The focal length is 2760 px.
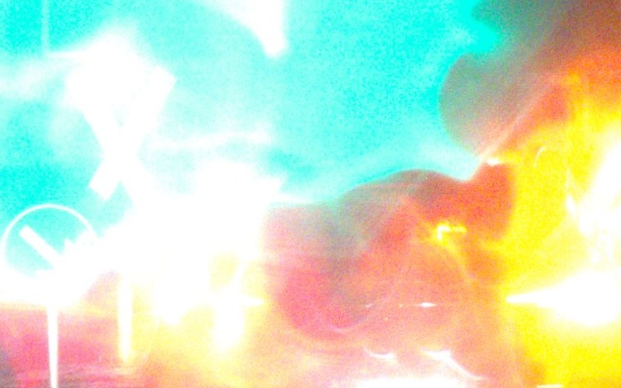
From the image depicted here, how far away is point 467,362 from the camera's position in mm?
9084

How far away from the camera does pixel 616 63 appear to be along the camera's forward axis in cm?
4110

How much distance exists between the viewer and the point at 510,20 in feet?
135

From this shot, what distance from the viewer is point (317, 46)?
40283 mm

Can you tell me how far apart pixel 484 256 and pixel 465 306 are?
0.18 meters

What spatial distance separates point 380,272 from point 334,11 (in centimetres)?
3295

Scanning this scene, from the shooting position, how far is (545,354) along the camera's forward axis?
9.14m

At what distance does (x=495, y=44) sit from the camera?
135 feet

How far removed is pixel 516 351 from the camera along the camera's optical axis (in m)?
9.19

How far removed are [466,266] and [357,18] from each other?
32894mm

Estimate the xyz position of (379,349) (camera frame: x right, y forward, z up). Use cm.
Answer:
(23, 914, -51)

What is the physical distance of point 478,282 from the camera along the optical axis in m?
9.15

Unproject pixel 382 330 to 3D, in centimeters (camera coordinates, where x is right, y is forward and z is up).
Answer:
(24, 913, -45)

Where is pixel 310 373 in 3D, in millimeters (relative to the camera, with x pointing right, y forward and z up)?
(1, 9183, -594)

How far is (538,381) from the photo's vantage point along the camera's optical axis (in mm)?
9096

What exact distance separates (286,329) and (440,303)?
1.72ft
